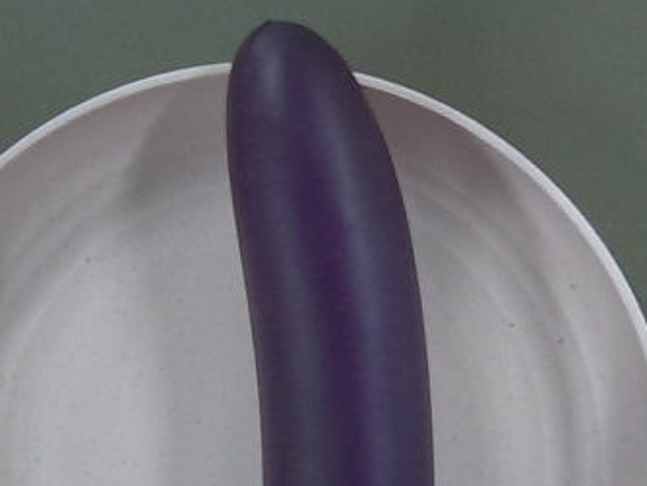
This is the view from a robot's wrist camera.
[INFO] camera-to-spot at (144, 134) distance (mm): 234
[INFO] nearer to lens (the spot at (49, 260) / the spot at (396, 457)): spot at (396, 457)
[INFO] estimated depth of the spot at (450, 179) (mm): 230
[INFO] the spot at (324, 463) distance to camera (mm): 196
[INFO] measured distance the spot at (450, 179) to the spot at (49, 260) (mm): 109
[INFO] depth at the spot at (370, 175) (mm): 205
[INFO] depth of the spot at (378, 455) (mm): 196
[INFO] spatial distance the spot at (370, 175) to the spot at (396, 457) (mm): 64
